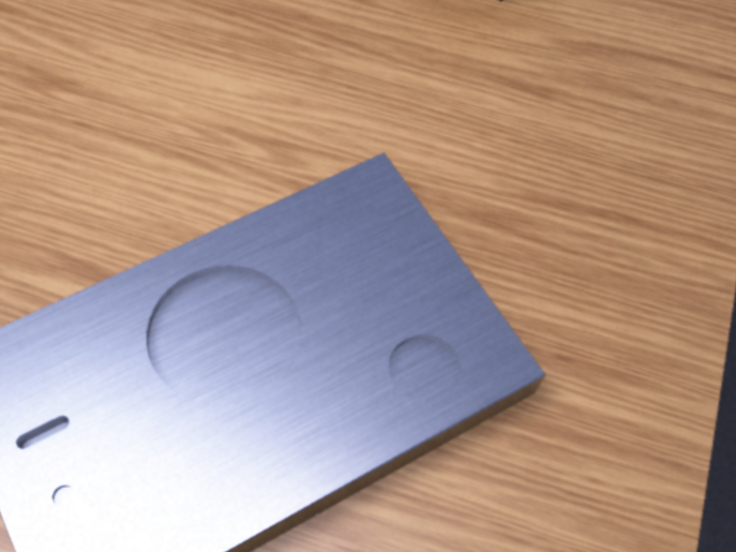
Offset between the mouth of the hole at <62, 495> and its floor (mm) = 3
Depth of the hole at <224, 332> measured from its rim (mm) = 4
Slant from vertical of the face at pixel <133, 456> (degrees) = 90
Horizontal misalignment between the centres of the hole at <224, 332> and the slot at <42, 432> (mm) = 64
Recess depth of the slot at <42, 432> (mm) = 6
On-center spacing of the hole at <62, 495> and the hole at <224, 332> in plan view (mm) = 70
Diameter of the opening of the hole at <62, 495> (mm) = 7
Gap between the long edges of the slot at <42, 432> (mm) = 5
